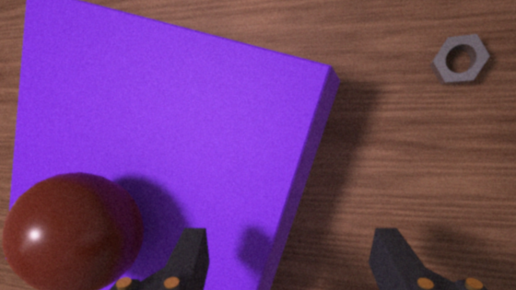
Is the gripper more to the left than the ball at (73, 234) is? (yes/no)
No.
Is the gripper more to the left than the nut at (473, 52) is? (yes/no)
Yes.
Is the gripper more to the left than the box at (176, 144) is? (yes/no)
No.
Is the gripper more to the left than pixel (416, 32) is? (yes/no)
Yes.
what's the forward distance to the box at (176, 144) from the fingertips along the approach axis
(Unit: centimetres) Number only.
4.3
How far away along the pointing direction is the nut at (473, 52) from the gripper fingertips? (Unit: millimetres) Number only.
51
